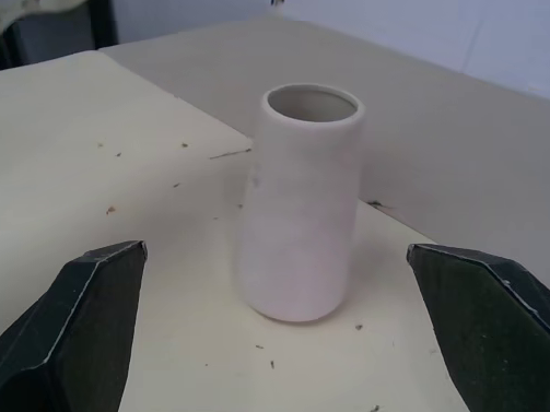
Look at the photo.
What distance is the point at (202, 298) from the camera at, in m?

I'd estimate 0.299 m.

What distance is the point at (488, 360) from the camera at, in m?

I'd estimate 0.076 m.

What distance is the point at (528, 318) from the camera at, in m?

I'd estimate 0.068 m.

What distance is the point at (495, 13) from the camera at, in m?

I'd estimate 0.638 m.

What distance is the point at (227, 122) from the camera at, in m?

I'd estimate 0.513 m.

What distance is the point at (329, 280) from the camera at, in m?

I'd estimate 0.271 m.

